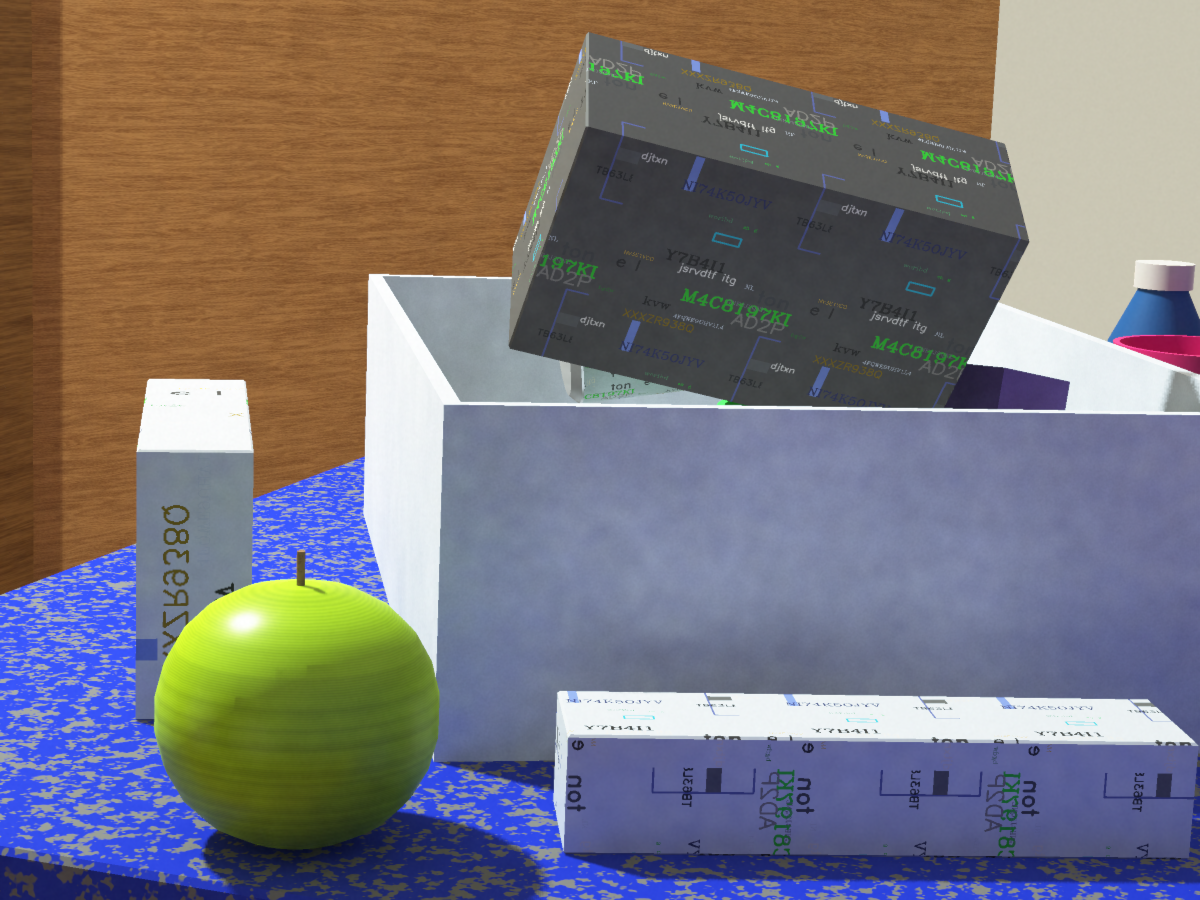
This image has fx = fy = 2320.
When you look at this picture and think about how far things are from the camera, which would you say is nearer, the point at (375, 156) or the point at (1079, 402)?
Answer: the point at (1079, 402)
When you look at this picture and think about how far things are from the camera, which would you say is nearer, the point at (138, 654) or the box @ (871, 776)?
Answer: the box @ (871, 776)
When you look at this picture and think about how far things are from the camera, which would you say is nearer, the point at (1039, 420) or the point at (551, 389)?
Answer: the point at (1039, 420)
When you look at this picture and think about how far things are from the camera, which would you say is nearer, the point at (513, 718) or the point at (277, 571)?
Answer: the point at (513, 718)
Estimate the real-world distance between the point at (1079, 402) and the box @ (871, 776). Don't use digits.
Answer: thirty-five centimetres
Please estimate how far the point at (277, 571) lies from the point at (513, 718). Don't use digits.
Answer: twenty-eight centimetres
